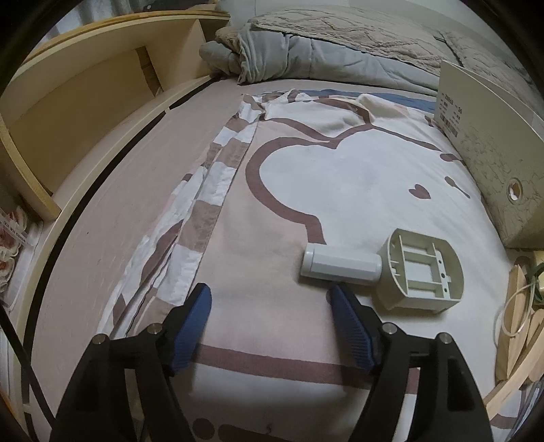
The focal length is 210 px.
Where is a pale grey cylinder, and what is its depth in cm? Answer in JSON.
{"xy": [341, 264], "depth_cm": 10.6}
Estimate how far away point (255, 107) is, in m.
0.242
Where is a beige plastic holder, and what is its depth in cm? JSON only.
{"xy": [423, 274], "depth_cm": 10.4}
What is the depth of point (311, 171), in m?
0.174
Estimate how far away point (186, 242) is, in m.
0.122
